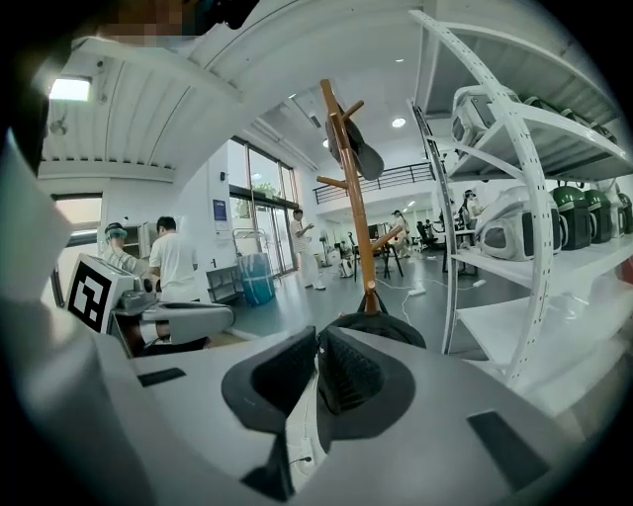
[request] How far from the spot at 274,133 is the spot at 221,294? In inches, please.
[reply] 187.9 in
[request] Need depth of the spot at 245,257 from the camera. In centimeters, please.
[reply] 243.8 cm
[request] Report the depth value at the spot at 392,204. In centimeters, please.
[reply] 551.3 cm
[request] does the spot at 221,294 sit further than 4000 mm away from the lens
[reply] no
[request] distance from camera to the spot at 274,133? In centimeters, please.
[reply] 386.2 cm
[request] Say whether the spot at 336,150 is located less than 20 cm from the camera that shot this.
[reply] no
